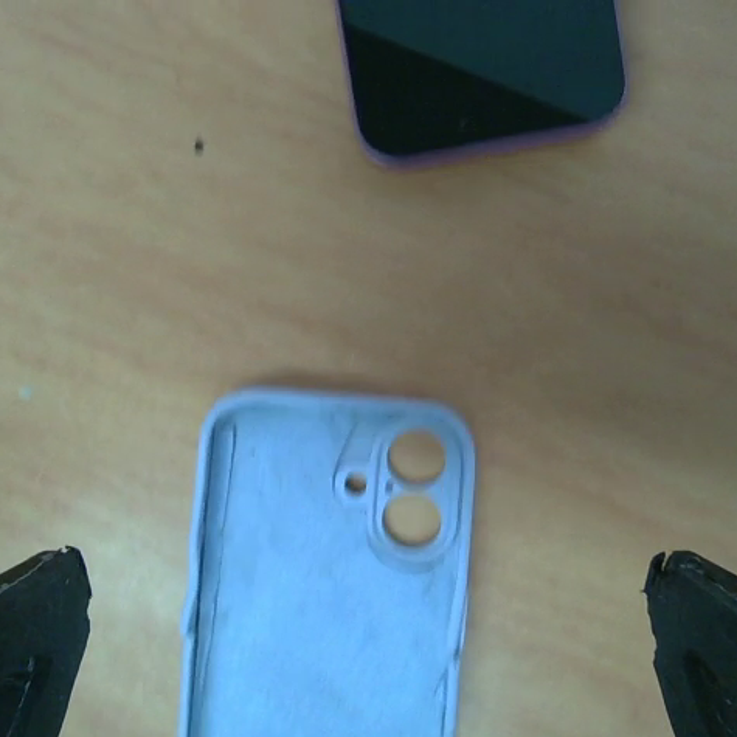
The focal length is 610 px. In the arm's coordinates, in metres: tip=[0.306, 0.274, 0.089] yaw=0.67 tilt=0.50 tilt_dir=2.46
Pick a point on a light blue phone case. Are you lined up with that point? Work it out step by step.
Light blue phone case: pixel (323, 627)
Going straight down, the gripper lands at: (398, 499)
Error right in the picture ≈ -0.021 m
Error up in the picture ≈ -0.037 m
Picture right, in the arm's axes = (cos(yaw), sin(yaw)) = (cos(0.67), sin(0.67)) = (0.784, 0.621)
Picture up, in the arm's axes = (-sin(yaw), cos(yaw)) = (-0.621, 0.784)
Move = error right × picture right + error up × picture up = -0.021 × (0.784, 0.621) + (-0.037) × (-0.621, 0.784) = (0.007, -0.042) m
Goal = tip + move = (0.306, 0.274) + (0.007, -0.042) = (0.313, 0.232) m
Distance to move = √(0.007² + (-0.042)²) = 0.043 m
Lined up (within 0.02 m)? 0.043 ≥ 0.02, so no
